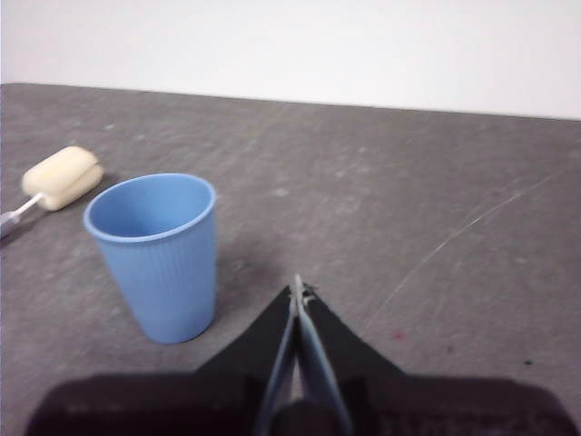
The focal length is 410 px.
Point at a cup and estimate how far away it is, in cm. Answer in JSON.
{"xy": [159, 253], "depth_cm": 25.3}
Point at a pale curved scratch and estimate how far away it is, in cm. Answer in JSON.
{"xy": [445, 242], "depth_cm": 40.4}
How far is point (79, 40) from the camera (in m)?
0.798
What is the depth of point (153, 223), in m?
0.327
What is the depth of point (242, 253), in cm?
39.4
